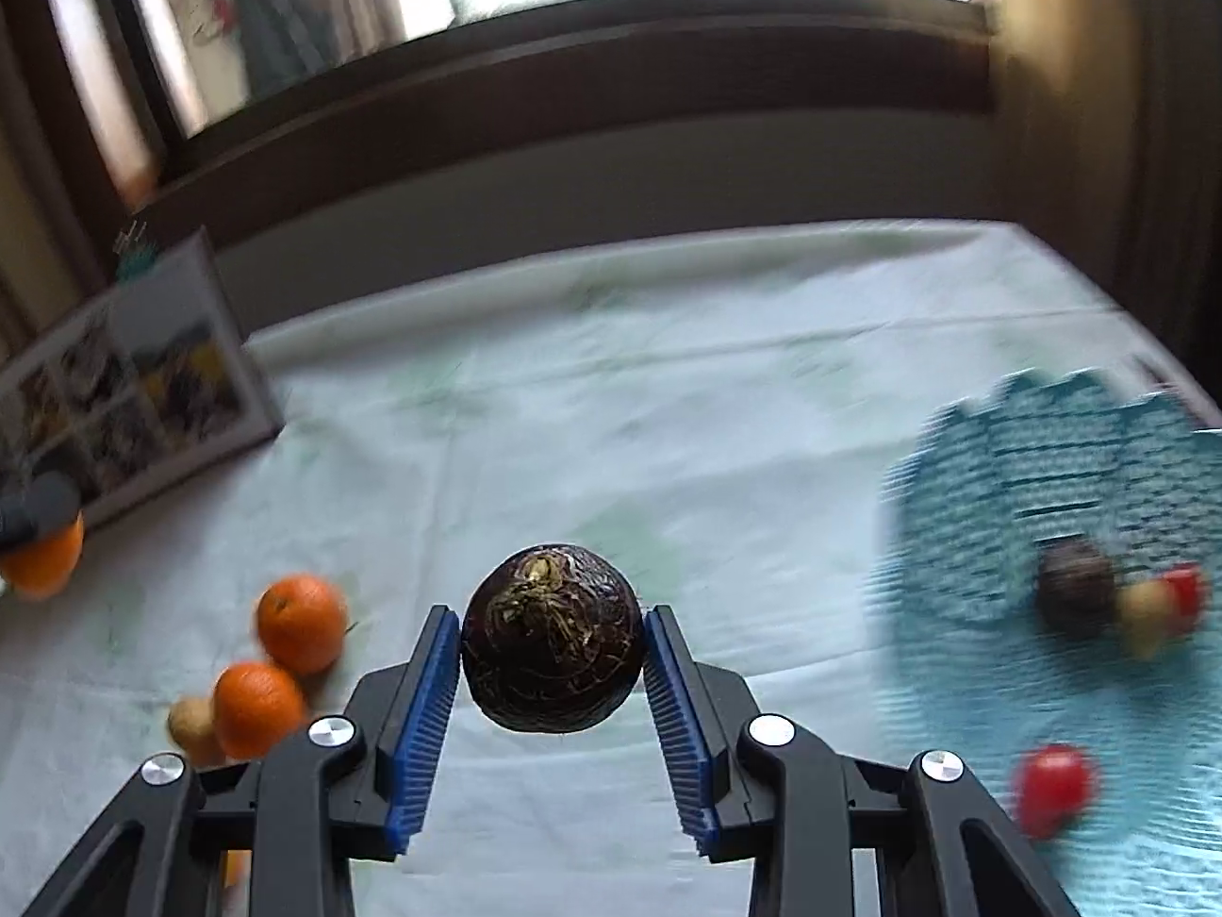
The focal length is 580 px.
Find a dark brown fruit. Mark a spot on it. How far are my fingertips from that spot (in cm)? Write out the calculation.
Where the fingertips would meet: pixel (550, 638), depth: about 12.9 cm
Dark brown fruit: pixel (550, 637), depth: about 11.0 cm
Forward = object depth - fingertip depth = 11.0 - 12.9 = -1.9 cm
Right of the fingertips: about 0.0 cm
Down from the fingertips: about -0.6 cm
Distance = sqrt(forward^2 + right^2 + down^2) = sqrt((-1.9)^2 + 0.0^2 + (-0.6)^2) = 2.0 cm
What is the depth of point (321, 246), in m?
0.653
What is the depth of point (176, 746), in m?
0.194
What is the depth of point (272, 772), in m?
0.064
